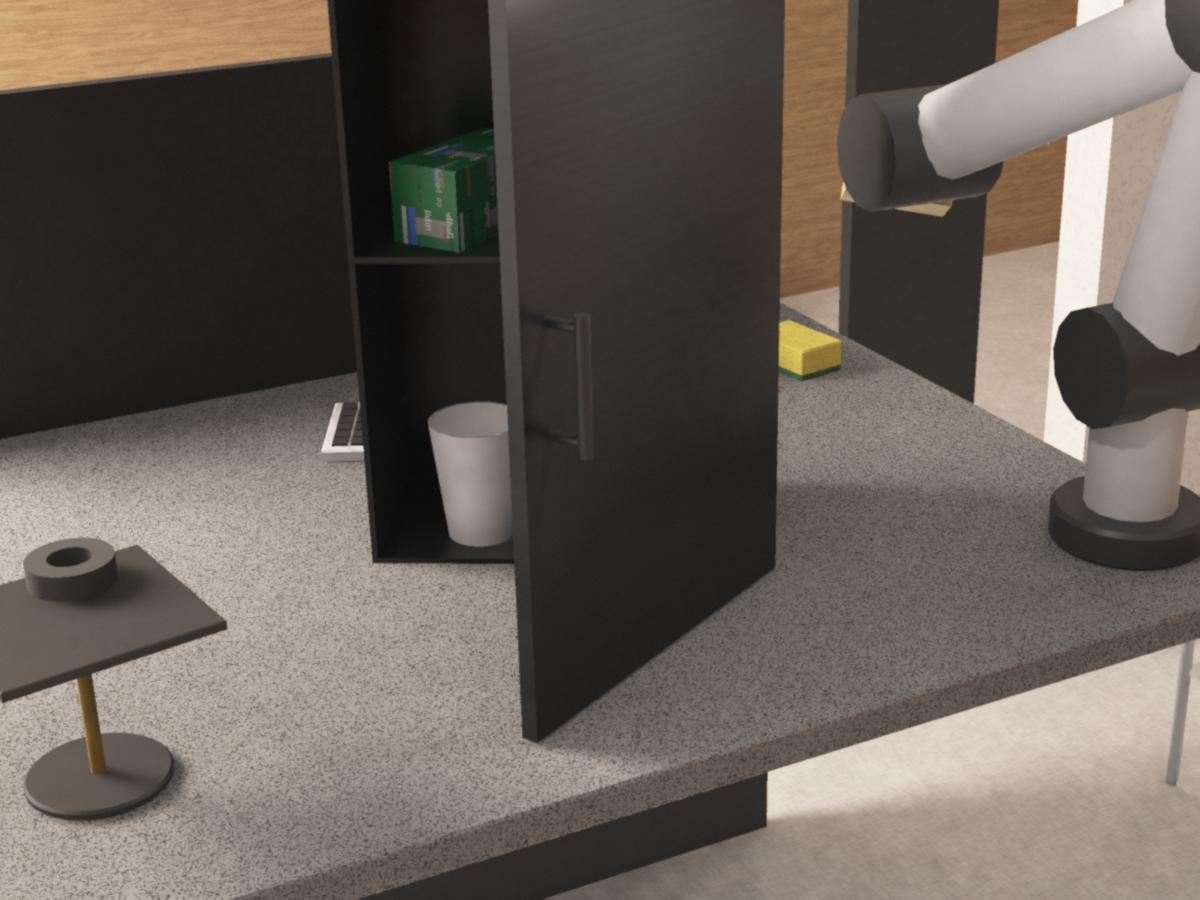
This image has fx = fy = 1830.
(1) the depth at the box @ column 447, row 194?
A: 12.44 m
B: 3.04 m
C: 1.50 m
D: 6.15 m
Solution: C
(2) What's the depth to the cup @ column 474, row 471?
A: 3.39 m
B: 1.60 m
Solution: B
(3) how far between the box @ column 447, row 194 and the cup @ column 474, row 471
A: 0.35 m
B: 0.25 m
Solution: B
(4) Tell me the distance from the viewpoint to the sponge @ column 807, row 352.
A: 0.99 m
B: 2.00 m
Solution: B
(5) I'd like to know which is nearer the camera: the spot at column 484, row 471 or the spot at column 157, row 195.
A: the spot at column 157, row 195
B: the spot at column 484, row 471
Solution: B
(6) What's the range from the camera to the spot at column 682, row 607?
A: 3.16 m
B: 1.47 m
Solution: B
